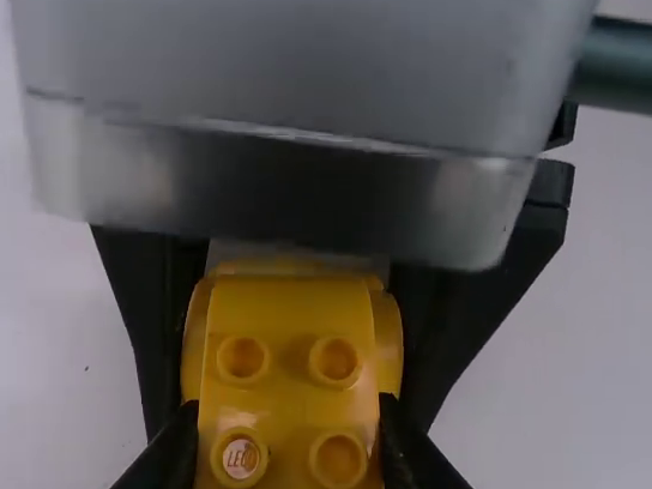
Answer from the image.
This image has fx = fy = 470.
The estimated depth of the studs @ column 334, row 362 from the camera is 3.3 inches.
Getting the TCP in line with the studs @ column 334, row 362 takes 0.3 inches right and 0.7 inches up.
